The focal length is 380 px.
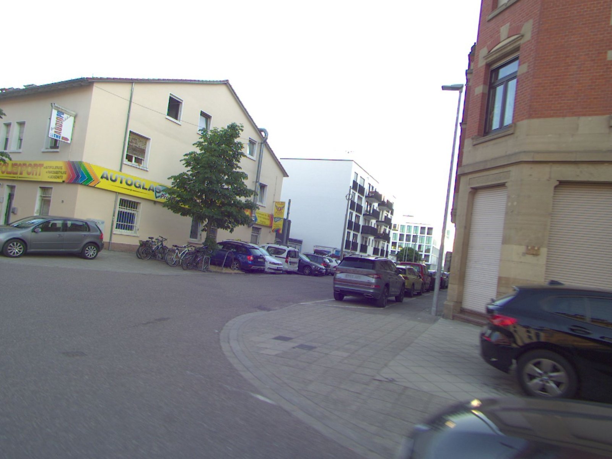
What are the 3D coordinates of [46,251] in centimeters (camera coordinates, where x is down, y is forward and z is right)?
(77, 1327, -932)

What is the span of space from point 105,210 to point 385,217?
56.5m

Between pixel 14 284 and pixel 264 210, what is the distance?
77.9ft

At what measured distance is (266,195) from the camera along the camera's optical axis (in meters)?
31.6

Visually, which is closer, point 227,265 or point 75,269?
point 75,269

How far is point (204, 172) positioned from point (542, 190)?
13644 millimetres

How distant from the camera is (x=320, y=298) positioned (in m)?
14.2

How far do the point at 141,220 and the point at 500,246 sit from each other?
17.9 m

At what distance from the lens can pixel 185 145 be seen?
2339cm

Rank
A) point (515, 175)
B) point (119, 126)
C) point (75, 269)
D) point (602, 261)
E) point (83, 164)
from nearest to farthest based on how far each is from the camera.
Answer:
point (602, 261) < point (515, 175) < point (75, 269) < point (83, 164) < point (119, 126)

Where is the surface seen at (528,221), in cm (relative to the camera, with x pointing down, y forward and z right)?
(-19, 955, 552)

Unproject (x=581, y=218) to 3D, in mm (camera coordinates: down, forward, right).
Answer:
(-231, 9254, 6586)

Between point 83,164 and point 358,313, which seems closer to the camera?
point 358,313

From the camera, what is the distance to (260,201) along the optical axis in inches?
1240

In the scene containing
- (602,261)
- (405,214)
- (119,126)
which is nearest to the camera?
(602,261)

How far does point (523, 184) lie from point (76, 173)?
1821 cm

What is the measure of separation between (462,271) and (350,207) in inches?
1775

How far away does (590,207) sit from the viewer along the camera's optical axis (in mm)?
9213

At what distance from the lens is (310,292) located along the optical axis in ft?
50.9

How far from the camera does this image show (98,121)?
18.3 meters

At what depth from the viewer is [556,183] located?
9.38m

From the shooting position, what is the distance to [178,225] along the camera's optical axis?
76.5 ft

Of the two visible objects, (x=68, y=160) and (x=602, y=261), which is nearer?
(x=602, y=261)
